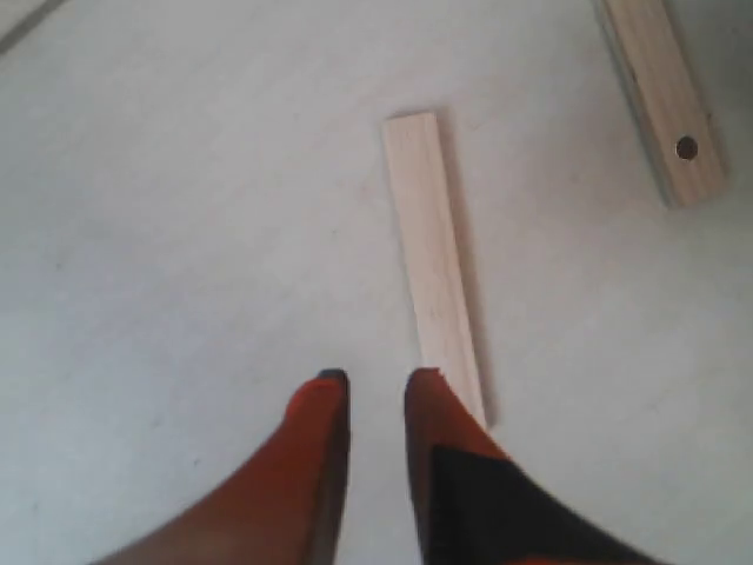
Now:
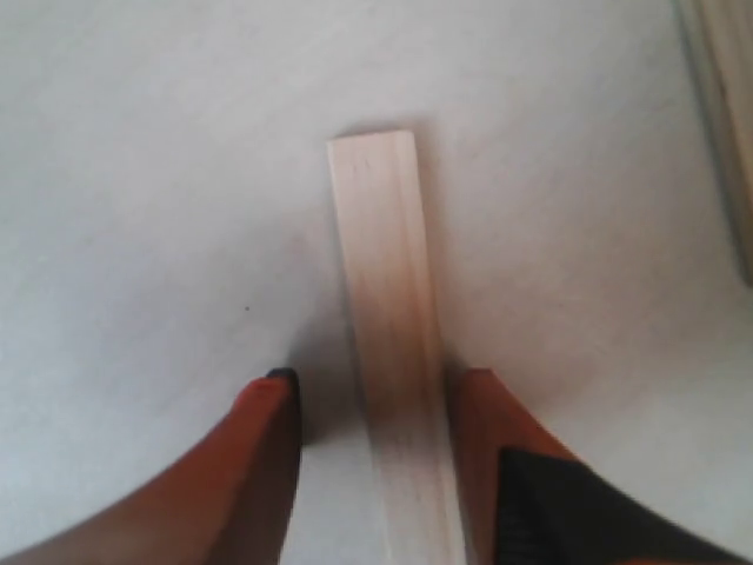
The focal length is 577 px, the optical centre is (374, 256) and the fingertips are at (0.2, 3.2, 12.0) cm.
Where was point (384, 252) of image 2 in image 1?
[421, 202]
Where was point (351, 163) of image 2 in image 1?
[398, 138]
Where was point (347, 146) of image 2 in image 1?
[395, 125]
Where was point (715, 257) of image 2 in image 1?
[643, 188]
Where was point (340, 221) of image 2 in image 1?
[393, 181]
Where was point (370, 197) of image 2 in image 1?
[410, 159]
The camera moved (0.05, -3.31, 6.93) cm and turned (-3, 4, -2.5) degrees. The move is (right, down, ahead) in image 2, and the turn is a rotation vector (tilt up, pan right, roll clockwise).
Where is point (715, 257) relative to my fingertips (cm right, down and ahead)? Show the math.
Same point in image 1: (643, 188)
Lens distortion: small
Without the rotation = (643, 188) rotated by (3, -4, 2.5) degrees = (600, 170)
Disparity in x = 600 - 715 = -115 px
Pixels from centre = 600 - 374 = 226 px
Depth = (focal length · move right - pixels from centre · move ahead) / disparity = (577 · 0.05 - 226 · 6.93) / (-115) = (28.85 - 1566.18) / (-115) = -1537.33 / (-115) = 13.4 cm
Right of the camera = (x - centre x) · depth / focal length = (715 - 374) · 13.4 / 577 = 7.9 cm
Down from the camera = (y - centre y) · depth / focal length = (257 - 256) · 13.4 / 577 = 0.0 cm
Offset = (right, down, depth) - fingertips = (7.9, 0.0, 13.4) - (0.2, 3.2, 12.0) = (7.7, -3.2, 1.4) cm
Between the fingers? no
